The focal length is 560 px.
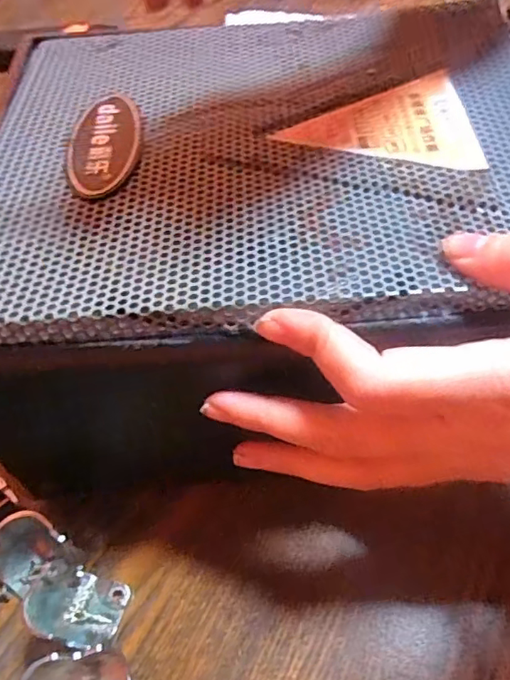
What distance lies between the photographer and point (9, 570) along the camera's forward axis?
0.741ft

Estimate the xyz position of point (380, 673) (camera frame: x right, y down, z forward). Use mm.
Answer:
(47, 125, 187)

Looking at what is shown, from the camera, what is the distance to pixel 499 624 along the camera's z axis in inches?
7.40

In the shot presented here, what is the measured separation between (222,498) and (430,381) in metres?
0.127

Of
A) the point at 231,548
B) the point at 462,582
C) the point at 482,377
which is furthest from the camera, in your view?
the point at 231,548

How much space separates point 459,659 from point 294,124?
0.718ft

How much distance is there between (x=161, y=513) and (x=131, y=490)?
1.7 cm

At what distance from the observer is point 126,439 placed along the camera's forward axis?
0.821 ft

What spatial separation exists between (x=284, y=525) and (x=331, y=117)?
0.170 m

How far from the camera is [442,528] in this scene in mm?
216

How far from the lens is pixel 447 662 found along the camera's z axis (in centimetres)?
18.5

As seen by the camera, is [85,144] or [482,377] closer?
[482,377]

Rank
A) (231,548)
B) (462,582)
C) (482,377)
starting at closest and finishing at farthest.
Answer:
(482,377)
(462,582)
(231,548)

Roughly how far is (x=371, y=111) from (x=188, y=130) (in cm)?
7.5

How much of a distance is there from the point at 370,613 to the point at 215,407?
0.343 ft

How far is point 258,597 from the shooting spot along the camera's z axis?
0.213m

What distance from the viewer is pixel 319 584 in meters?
0.213

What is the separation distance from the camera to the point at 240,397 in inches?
6.99

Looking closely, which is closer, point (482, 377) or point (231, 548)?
point (482, 377)

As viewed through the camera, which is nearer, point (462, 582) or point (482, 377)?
point (482, 377)

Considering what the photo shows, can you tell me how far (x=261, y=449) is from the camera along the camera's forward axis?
0.598 feet

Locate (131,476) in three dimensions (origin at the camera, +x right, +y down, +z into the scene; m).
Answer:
(-0.052, 0.063, 0.247)

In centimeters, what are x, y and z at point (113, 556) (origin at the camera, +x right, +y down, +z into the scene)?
(-5.7, 9.3, 23.1)
